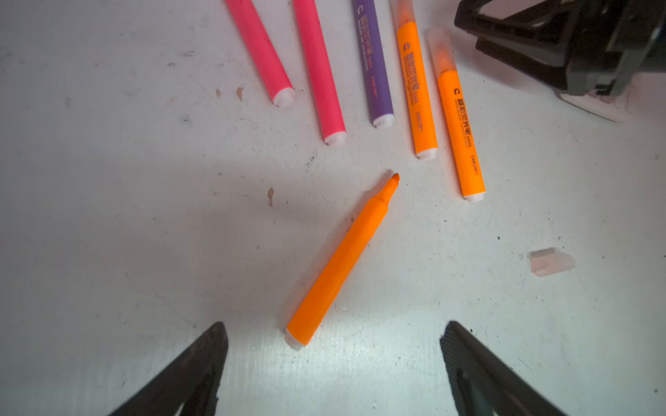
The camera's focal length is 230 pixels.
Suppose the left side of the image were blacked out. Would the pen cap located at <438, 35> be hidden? no
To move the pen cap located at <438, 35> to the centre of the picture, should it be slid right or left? left
